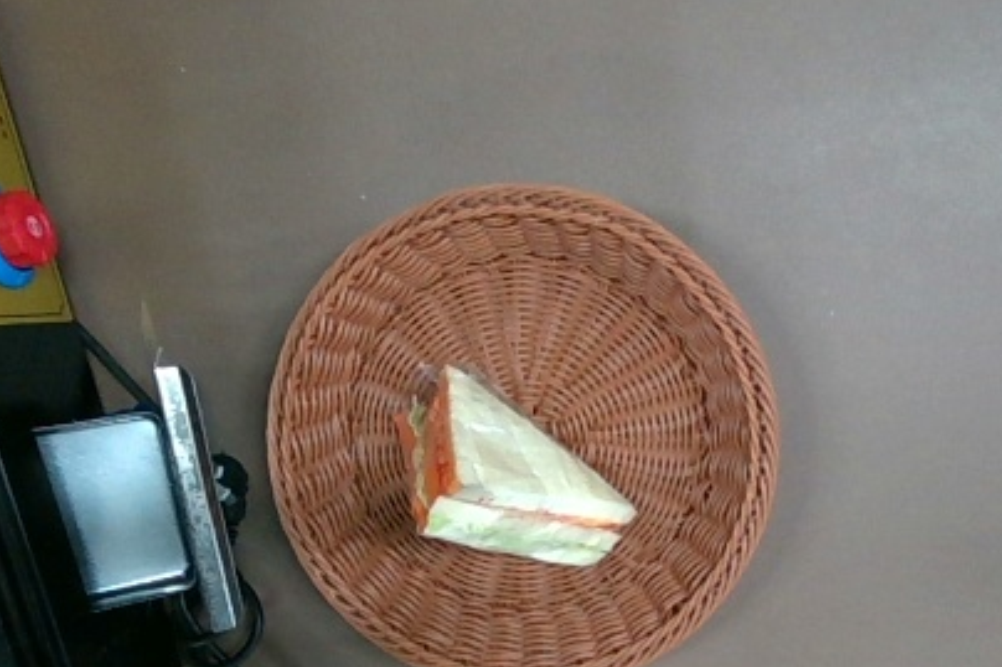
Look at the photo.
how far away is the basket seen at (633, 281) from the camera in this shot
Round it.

about 56 centimeters

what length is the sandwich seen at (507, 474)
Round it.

about 14 centimeters

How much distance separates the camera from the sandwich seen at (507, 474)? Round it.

about 50 centimeters

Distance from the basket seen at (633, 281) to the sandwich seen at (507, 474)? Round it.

about 14 centimeters

